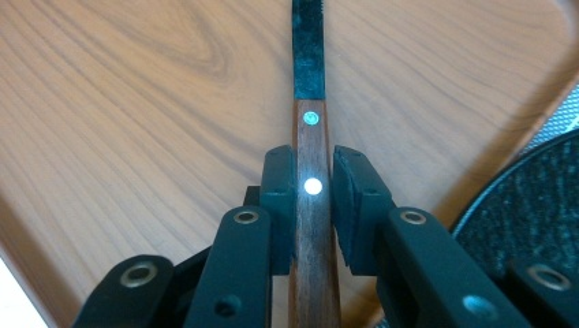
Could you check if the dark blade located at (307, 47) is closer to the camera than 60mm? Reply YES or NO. NO
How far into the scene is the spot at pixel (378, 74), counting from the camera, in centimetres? around 14.0cm
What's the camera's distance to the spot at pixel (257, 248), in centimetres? around 6.1cm
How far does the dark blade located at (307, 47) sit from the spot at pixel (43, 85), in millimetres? around 136mm
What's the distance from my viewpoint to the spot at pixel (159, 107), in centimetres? around 14.2cm
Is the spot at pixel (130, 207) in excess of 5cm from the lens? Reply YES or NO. YES
